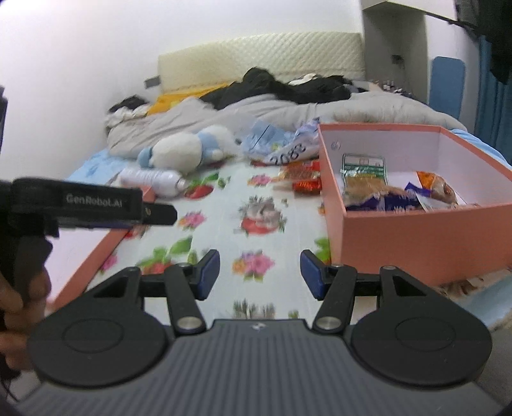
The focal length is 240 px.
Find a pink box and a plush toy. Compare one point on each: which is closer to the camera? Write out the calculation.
Pink box: at (440, 247), depth: about 18.9 cm
Plush toy: at (182, 152), depth: about 54.3 cm
Comparison: 18.9 < 54.3
Closer to the camera: pink box
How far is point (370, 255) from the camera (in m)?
0.207
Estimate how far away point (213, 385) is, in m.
0.036
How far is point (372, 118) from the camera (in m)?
0.743
